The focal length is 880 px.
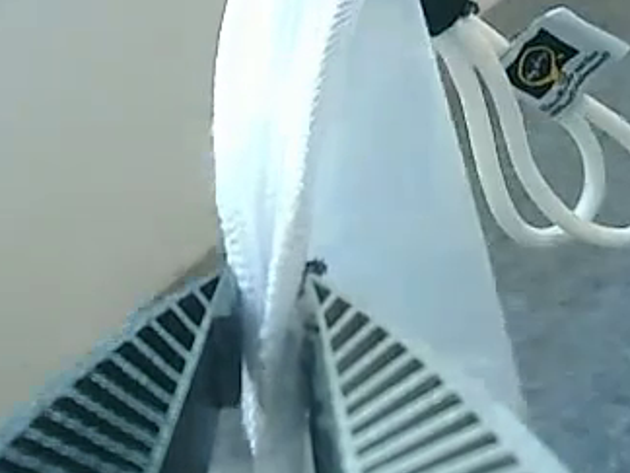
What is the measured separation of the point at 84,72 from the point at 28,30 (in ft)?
0.128

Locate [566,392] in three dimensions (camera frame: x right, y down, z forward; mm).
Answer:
(93, 57, 339)

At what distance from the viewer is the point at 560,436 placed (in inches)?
12.86

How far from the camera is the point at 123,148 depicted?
1.689 feet

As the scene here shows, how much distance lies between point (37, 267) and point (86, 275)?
0.098 ft

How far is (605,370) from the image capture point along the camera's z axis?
335mm

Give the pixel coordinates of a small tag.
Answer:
(564, 61)

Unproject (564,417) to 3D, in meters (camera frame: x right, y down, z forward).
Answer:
(0.090, 0.064, 0.332)

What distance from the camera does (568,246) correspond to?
1.267ft

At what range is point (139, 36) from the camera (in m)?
0.489

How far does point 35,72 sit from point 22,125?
32 millimetres

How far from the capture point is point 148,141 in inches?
20.41

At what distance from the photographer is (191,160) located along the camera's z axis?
1.753ft

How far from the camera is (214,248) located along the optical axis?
563 mm
